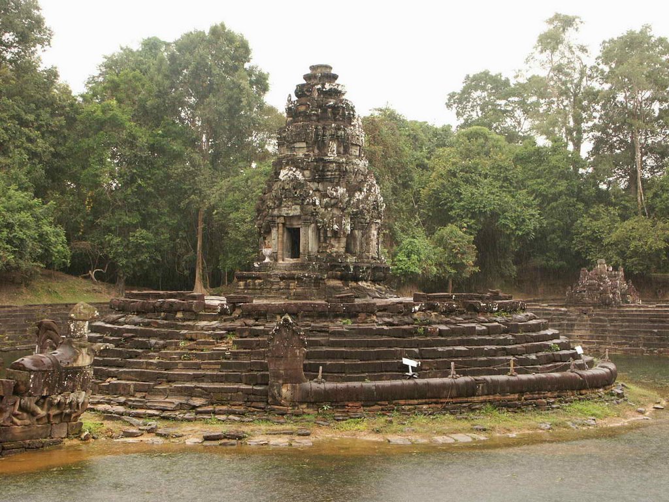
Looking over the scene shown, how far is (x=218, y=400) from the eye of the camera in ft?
38.7

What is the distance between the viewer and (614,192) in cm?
3856

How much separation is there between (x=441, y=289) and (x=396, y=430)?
27.2 m

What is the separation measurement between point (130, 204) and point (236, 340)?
2379 cm

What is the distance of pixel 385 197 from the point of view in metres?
32.1

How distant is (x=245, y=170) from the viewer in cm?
3434

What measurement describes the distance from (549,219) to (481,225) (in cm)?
522

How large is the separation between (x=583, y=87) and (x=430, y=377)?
34.2 m

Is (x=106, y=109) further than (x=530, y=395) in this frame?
Yes

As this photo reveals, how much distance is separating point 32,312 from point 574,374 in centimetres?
2066

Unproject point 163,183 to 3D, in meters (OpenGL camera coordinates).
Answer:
(-9.07, 3.59, -35.25)

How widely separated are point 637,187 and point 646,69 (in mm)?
6554

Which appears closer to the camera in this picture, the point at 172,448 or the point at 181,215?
the point at 172,448

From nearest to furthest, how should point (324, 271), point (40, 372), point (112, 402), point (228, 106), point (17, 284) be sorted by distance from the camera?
point (40, 372), point (112, 402), point (324, 271), point (17, 284), point (228, 106)

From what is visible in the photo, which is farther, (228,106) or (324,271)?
(228,106)

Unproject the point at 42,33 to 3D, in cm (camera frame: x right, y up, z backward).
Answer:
(-1423, 1063, -3241)

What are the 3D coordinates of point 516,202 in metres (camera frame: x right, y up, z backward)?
(10.09, 2.70, -36.84)

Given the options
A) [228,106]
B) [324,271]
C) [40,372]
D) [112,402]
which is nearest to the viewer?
[40,372]

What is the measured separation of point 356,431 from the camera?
35.6ft

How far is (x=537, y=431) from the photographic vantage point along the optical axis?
1139cm

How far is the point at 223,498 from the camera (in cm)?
746

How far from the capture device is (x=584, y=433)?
1142 cm

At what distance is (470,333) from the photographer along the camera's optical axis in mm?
13797
